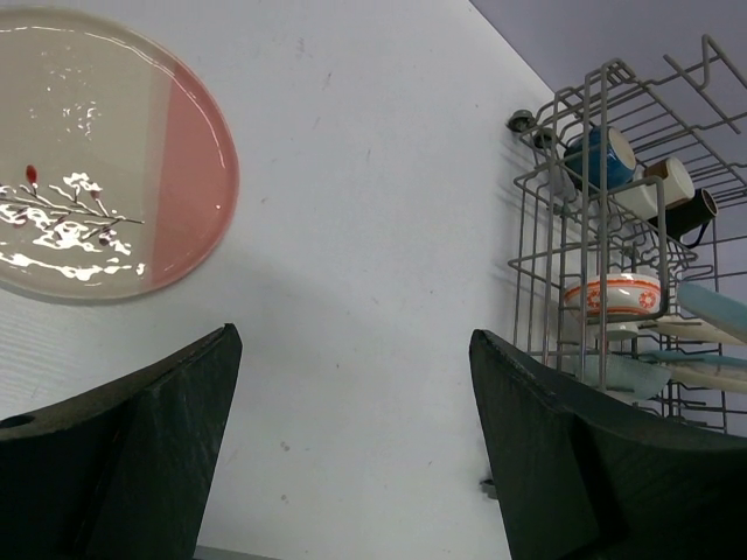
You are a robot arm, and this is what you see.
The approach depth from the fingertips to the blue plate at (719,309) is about 10.4 cm.
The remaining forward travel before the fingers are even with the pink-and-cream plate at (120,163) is 19.6 cm.
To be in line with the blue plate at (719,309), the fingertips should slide 24.2 cm right.
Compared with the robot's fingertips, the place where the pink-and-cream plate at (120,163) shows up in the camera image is higher.
